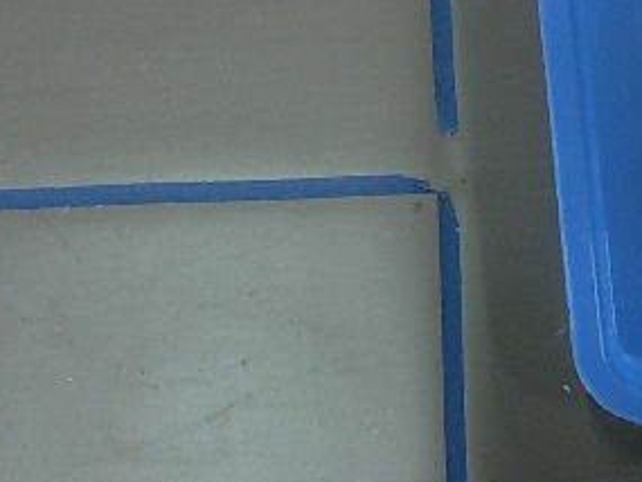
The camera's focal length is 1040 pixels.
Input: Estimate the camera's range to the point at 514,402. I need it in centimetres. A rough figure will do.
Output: 51 cm
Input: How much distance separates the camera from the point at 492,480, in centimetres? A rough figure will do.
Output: 51 cm
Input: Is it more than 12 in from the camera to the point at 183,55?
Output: yes
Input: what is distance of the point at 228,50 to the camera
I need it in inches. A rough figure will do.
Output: 20 in
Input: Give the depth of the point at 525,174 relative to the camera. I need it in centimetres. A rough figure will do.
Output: 50 cm
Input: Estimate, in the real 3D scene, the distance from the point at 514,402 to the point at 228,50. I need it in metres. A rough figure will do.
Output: 0.22 m
